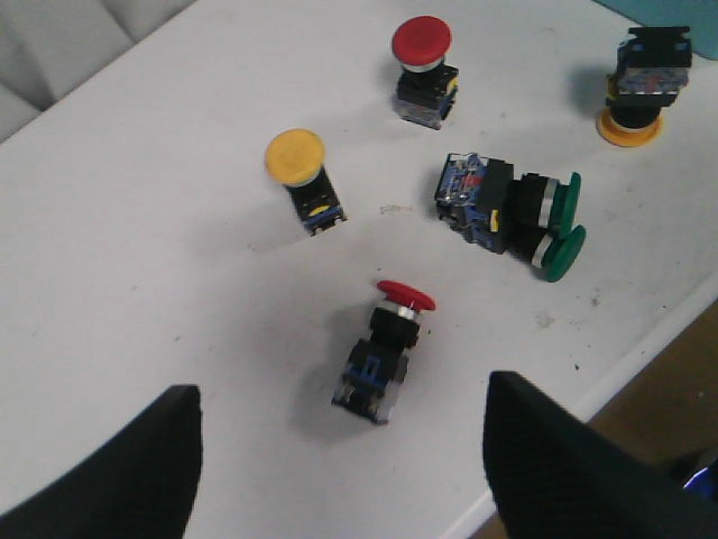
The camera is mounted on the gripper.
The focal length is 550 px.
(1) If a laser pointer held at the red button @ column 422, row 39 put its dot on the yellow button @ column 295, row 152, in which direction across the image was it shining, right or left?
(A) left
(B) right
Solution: (A)
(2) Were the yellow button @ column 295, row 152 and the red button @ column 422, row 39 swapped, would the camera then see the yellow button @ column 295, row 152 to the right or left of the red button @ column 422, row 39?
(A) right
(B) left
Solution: (A)
